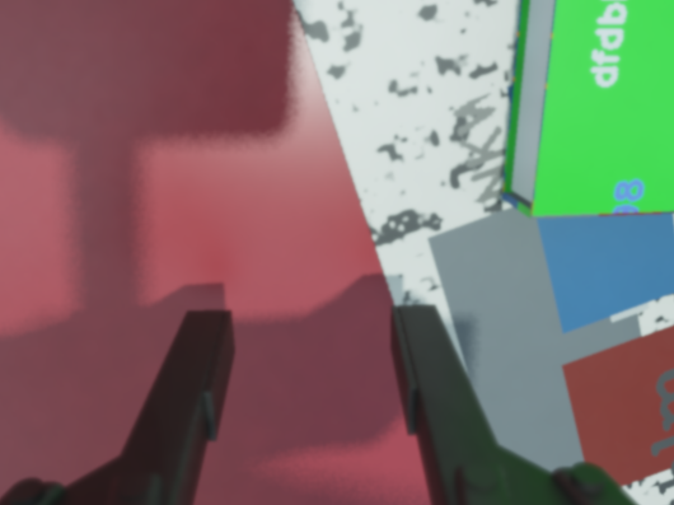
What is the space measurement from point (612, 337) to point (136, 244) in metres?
0.130

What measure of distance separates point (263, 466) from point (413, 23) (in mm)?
124

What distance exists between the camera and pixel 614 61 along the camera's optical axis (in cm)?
14.0

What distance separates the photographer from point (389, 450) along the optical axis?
19.0 cm

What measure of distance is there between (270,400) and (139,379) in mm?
35

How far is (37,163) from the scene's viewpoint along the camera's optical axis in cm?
15.0

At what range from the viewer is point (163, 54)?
14.6cm

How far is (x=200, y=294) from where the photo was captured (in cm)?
16.6

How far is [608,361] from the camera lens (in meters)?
0.188

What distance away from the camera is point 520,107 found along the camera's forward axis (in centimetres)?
15.8

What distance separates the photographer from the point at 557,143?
14.4cm

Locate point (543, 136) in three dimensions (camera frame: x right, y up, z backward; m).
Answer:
(0.044, 0.025, -0.143)

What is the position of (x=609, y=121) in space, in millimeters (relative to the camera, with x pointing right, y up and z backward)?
(59, 28, -144)

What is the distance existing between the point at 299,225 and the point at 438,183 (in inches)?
1.41

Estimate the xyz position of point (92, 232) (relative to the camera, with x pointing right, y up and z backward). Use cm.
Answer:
(-5.9, 0.5, -15.7)

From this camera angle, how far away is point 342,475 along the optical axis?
190 mm
